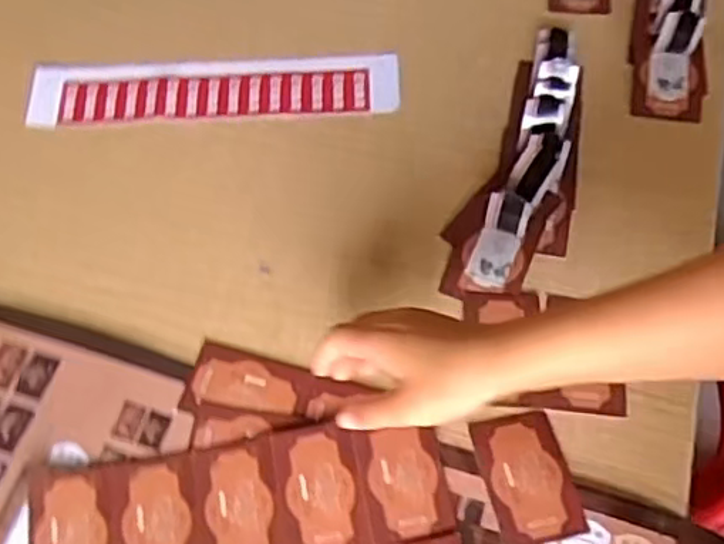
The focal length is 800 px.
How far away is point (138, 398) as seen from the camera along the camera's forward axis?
0.559 meters

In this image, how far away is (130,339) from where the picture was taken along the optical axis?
58.2cm

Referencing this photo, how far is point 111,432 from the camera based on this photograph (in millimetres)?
549

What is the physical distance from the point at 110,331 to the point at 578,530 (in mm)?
353

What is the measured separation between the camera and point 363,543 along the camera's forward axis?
1.662 ft

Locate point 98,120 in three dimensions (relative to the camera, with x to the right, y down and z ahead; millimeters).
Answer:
(-225, -130, 674)

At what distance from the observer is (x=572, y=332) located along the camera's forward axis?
0.402 meters

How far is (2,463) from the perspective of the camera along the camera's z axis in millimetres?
541

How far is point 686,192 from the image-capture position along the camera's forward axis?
64.0 centimetres

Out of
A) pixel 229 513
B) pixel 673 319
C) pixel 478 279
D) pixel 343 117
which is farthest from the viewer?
pixel 343 117

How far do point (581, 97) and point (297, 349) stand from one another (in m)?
0.308

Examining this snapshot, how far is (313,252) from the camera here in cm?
60.6

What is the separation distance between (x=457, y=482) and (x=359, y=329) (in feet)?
0.454

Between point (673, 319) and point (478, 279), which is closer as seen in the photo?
point (673, 319)

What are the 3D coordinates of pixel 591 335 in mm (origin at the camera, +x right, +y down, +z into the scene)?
(113, 31, 399)

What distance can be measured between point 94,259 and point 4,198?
0.097m

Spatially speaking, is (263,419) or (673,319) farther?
(263,419)

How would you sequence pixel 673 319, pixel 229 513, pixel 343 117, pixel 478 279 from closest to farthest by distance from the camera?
pixel 673 319 → pixel 229 513 → pixel 478 279 → pixel 343 117

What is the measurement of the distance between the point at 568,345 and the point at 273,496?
0.228 m

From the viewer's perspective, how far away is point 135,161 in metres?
0.648

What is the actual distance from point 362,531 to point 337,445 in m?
0.057

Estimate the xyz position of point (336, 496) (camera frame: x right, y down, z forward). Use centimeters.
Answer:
(-1.7, 14.5, 51.8)
